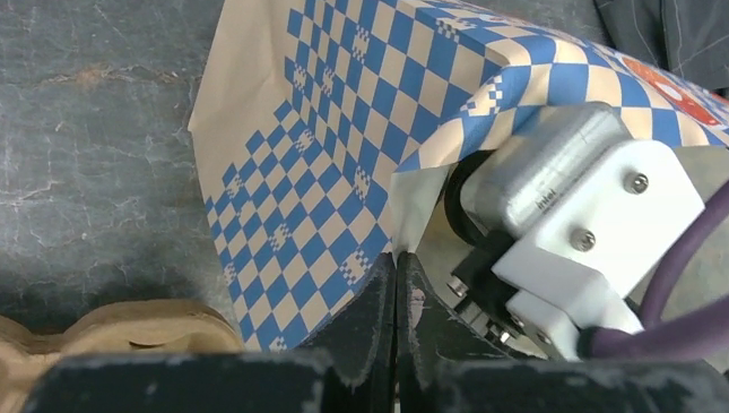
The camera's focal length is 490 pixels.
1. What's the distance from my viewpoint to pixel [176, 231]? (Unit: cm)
37cm
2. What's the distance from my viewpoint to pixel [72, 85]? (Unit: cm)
33cm
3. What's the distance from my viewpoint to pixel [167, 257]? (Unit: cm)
36cm
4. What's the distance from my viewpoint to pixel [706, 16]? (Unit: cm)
55cm
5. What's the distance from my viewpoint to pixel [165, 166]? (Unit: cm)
36cm
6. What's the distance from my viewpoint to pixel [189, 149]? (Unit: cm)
36cm
